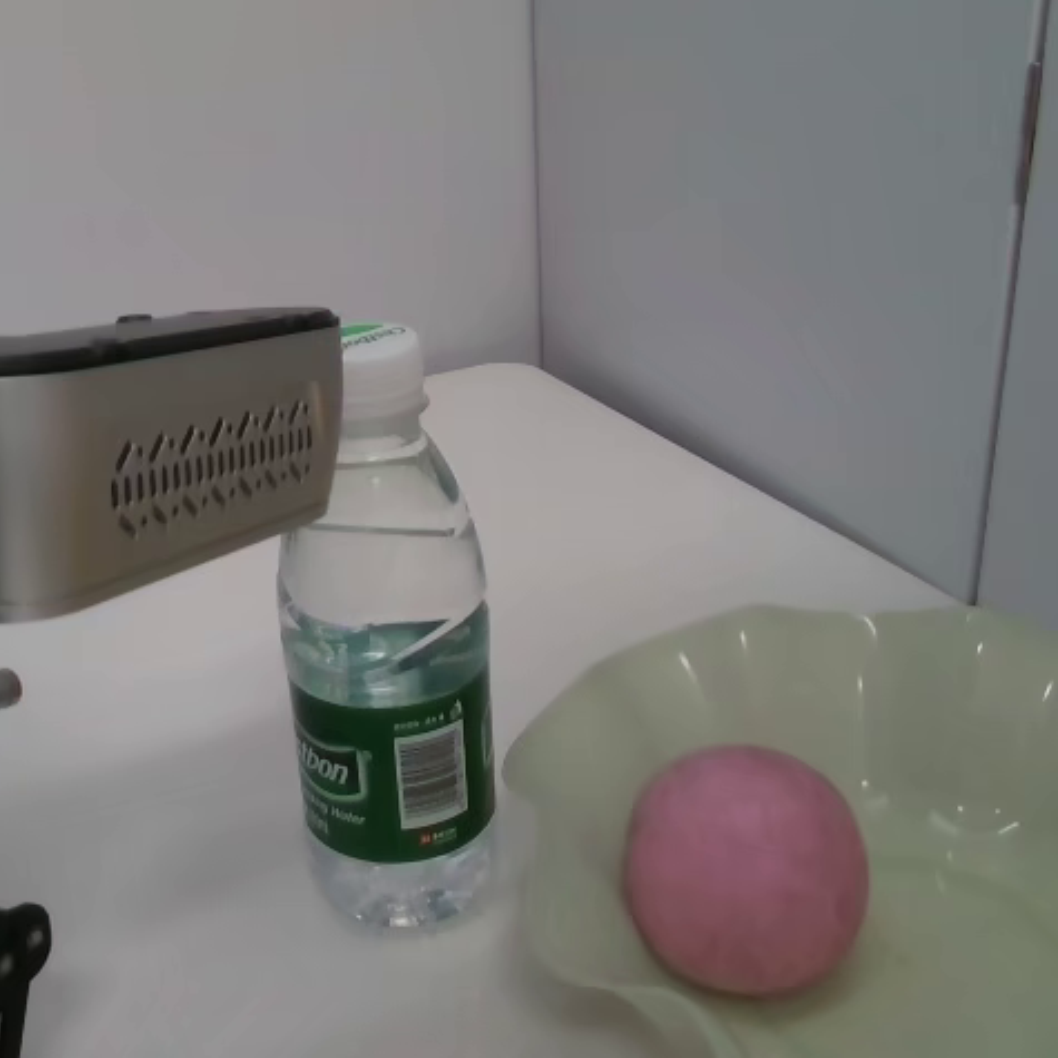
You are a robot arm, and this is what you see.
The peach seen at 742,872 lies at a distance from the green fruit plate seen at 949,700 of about 12.5 centimeters.
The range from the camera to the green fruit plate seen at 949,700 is 43.4 centimeters.
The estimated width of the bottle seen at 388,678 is 6.0 centimeters.
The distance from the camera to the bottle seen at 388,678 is 37.3 centimeters.
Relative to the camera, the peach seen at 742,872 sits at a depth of 35.2 centimeters.
